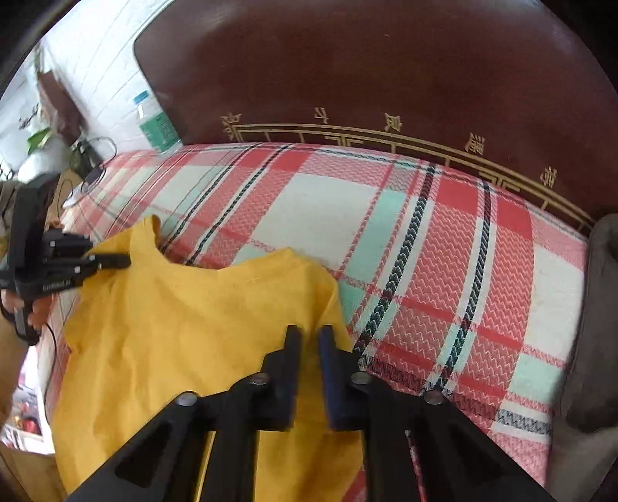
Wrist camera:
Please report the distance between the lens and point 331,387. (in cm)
Roughly 8.0 cm.
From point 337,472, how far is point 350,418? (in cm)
6.8 cm or so.
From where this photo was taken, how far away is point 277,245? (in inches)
Somewhere near 7.2 in.
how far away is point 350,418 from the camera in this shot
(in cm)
I'd say 6.7 cm.
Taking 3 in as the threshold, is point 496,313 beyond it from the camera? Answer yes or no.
Yes
